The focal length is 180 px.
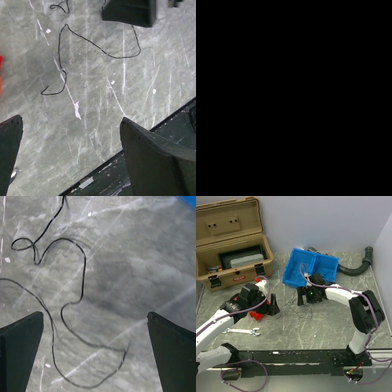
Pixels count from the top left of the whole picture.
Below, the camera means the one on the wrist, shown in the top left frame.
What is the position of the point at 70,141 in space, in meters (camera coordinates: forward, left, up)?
(0.299, 0.049, -0.075)

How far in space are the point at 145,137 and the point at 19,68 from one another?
21.1 centimetres

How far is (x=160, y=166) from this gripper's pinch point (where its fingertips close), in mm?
85

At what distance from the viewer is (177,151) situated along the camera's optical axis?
8.2 centimetres

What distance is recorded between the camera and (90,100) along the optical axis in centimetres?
31.0

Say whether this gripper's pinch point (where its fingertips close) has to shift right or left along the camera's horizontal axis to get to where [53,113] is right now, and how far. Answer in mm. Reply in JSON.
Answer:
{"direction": "left", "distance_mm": 50}

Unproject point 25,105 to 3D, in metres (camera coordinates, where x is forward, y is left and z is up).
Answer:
(0.254, 0.109, -0.012)

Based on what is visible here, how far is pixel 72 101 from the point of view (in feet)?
0.962

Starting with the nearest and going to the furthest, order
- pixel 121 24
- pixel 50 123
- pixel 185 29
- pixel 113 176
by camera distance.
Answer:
1. pixel 50 123
2. pixel 121 24
3. pixel 113 176
4. pixel 185 29

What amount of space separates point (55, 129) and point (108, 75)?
0.437 ft

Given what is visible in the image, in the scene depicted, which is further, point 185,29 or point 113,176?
point 185,29

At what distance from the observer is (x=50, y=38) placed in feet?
0.858

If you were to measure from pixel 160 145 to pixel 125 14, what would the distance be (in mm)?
194

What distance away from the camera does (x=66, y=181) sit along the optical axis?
0.305 metres

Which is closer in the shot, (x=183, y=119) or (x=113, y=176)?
(x=113, y=176)

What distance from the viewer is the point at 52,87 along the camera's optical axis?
0.272m

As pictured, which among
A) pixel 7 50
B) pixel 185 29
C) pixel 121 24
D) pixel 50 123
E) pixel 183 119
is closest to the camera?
pixel 7 50

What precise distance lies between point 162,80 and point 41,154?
11.24 inches

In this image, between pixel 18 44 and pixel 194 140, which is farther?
pixel 194 140

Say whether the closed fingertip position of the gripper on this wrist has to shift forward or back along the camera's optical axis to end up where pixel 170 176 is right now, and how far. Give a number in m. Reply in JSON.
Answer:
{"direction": "back", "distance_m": 0.076}

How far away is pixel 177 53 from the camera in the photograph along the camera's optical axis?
0.407 metres

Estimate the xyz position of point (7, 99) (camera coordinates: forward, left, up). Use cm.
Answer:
(24.1, 13.0, -0.2)

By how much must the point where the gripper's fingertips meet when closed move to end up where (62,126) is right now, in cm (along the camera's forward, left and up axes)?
(14.1, 3.6, -2.9)

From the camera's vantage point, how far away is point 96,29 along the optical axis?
0.300 metres

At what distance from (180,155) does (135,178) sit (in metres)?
0.048

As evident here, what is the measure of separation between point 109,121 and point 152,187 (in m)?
0.249

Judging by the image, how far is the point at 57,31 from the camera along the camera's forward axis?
0.873 feet
